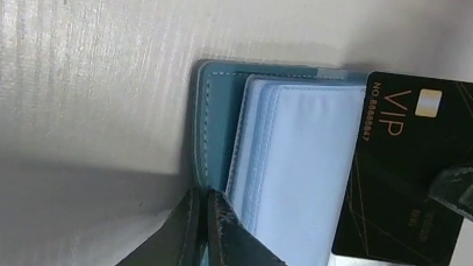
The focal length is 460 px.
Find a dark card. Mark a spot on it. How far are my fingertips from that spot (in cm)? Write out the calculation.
Where the fingertips would meet: pixel (192, 199), depth ~ 14.9 cm
Dark card: pixel (423, 124), depth ~ 18.2 cm
Forward = object depth - fingertip depth = 18.2 - 14.9 = 3.3 cm
Right of the fingertips ~ 9.3 cm
Down from the fingertips ~ -2.6 cm
Distance = sqrt(forward**2 + right**2 + down**2) = sqrt(3.3**2 + 9.3**2 + (-2.6)**2) = 10.2 cm
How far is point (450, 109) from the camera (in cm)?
18.1
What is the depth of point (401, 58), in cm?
21.5
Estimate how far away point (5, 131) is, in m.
0.11
